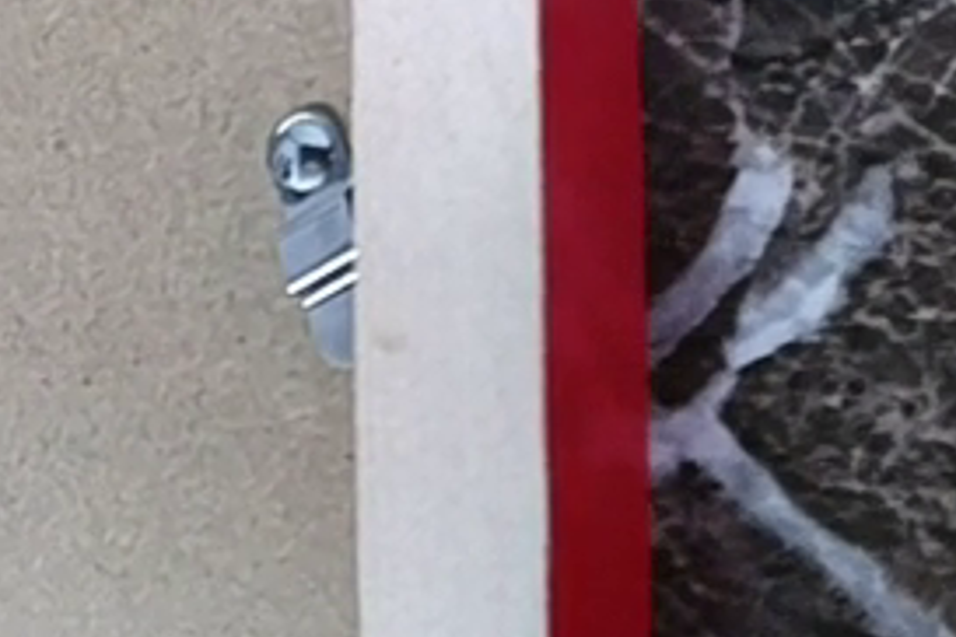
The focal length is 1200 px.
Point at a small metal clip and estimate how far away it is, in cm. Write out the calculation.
Position in the image: (309, 159)
Opposite edges: (302, 111), (337, 364)
Apparent size = sqrt((337 - 302)**2 + (364 - 111)**2) = 255 px
Real size ~ 2.3 cm
Depth = focal length * real size / apparent size = 1200 * 2.3 / 255 = 10.8 cm
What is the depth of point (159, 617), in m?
0.12
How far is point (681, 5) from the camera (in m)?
0.10
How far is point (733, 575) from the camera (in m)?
0.10
